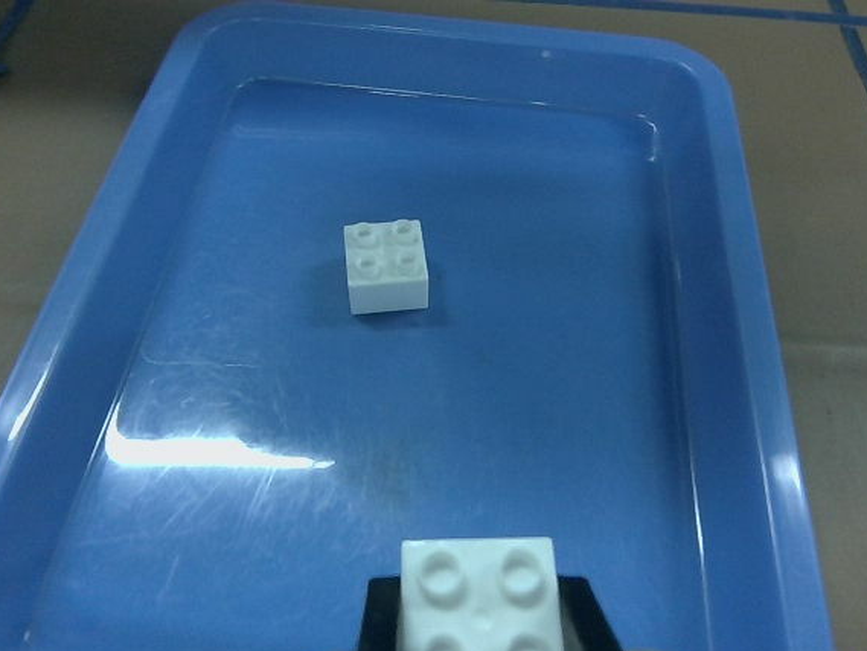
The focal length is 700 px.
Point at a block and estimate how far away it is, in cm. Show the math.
Pixel: (480, 641)
Endpoints: (400, 625), (560, 622)
Span in the image = sqrt((560 - 400)**2 + (625 - 622)**2) = 160 px
True span ~ 3.1 cm
Depth = focal length * true span / span in the image = 700 * 3.1 / 160 = 13.6 cm
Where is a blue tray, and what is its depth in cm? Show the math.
Pixel: (214, 450)
Endpoints: (12, 375), (776, 338)
Span in the image = sqrt((776 - 12)**2 + (375 - 338)**2) = 765 px
True span ~ 26.9 cm
Depth = focal length * true span / span in the image = 700 * 26.9 / 765 = 24.6 cm
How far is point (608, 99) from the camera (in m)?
0.364
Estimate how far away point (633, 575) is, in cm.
23.9
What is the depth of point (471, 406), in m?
0.273
